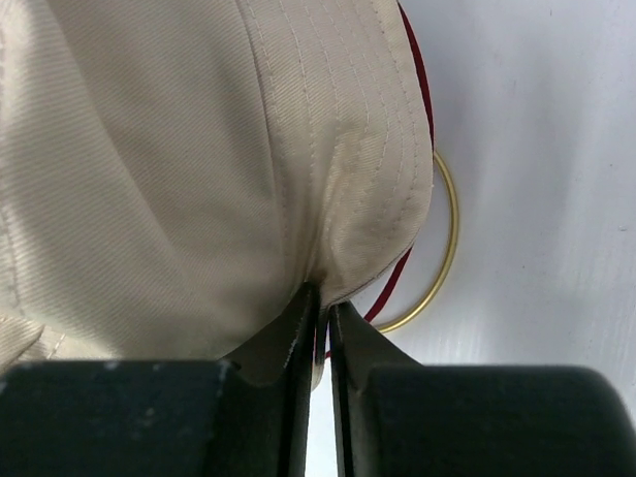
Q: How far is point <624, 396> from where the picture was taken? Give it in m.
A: 0.032 m
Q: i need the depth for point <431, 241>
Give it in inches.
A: 9.1 in
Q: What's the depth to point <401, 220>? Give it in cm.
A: 14.7 cm
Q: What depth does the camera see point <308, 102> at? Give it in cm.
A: 14.8 cm
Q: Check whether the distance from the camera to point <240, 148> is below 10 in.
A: Yes
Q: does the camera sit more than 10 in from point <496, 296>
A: No
